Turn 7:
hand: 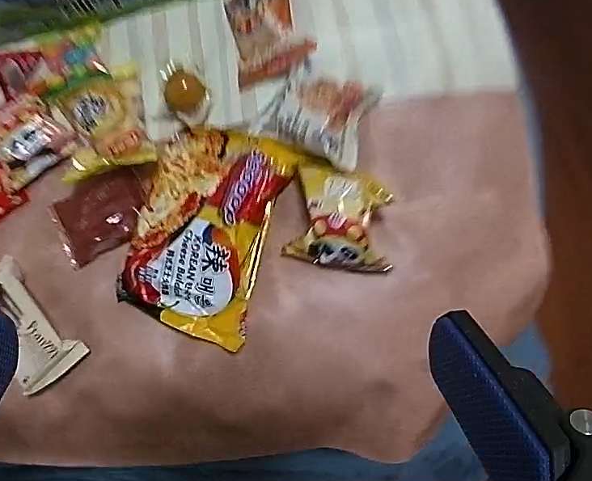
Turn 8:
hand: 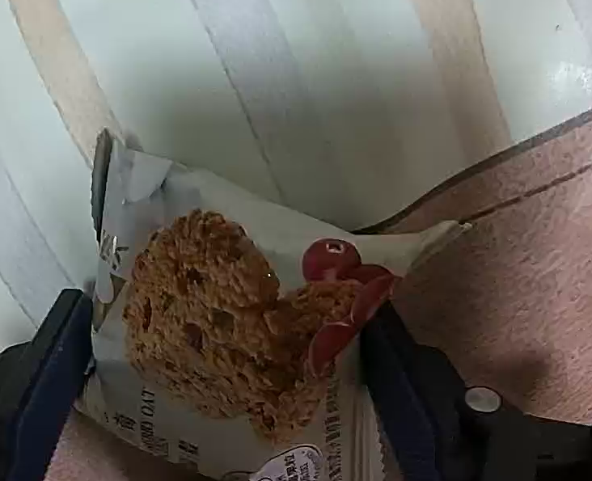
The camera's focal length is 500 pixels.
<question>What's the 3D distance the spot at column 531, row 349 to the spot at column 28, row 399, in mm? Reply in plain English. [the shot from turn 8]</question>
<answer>Measured in 3D, the distance from the spot at column 531, row 349 to the spot at column 28, row 399 is 100 mm.</answer>
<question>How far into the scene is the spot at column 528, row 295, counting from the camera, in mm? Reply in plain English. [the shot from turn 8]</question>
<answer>The spot at column 528, row 295 lies at roughly 98 mm from the camera.</answer>
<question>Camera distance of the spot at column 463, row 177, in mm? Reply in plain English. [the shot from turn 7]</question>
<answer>The estimated depth of the spot at column 463, row 177 from the camera is 424 mm.</answer>
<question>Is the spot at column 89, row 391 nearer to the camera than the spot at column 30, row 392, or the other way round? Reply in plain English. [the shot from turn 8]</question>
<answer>Between the spot at column 30, row 392 and the spot at column 89, row 391, the lens is nearest to the spot at column 30, row 392.</answer>
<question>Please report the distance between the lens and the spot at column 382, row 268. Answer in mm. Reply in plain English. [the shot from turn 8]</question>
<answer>The camera is separated from the spot at column 382, row 268 by 83 mm.</answer>
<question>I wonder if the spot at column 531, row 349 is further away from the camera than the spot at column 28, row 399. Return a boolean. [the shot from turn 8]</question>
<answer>true</answer>
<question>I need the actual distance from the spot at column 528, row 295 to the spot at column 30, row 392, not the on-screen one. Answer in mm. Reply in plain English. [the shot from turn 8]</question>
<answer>The direct distance between the spot at column 528, row 295 and the spot at column 30, row 392 works out to 97 mm.</answer>
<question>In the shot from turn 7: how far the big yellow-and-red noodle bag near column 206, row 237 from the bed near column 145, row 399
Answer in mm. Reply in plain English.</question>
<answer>Straight-line distance, the big yellow-and-red noodle bag near column 206, row 237 to the bed near column 145, row 399: 157 mm.</answer>
